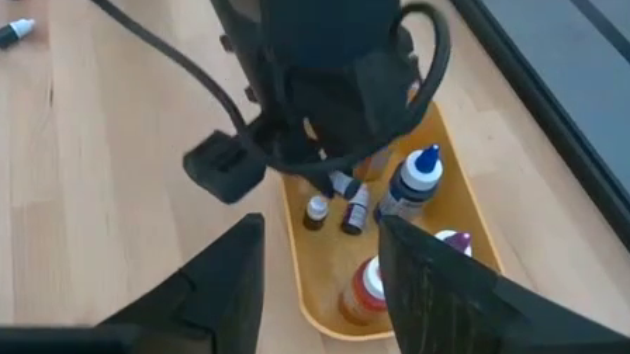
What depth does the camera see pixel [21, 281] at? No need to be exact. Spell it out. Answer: Thirty-seven centimetres.
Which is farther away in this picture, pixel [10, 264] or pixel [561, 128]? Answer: Pixel [561, 128].
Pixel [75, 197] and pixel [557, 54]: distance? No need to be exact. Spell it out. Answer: One hundred eighty-seven centimetres.
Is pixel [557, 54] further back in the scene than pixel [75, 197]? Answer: Yes.
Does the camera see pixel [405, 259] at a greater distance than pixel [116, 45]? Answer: No.
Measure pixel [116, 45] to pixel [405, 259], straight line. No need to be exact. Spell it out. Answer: Fifty centimetres.
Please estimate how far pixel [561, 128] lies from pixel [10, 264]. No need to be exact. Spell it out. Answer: Fifty-three centimetres.
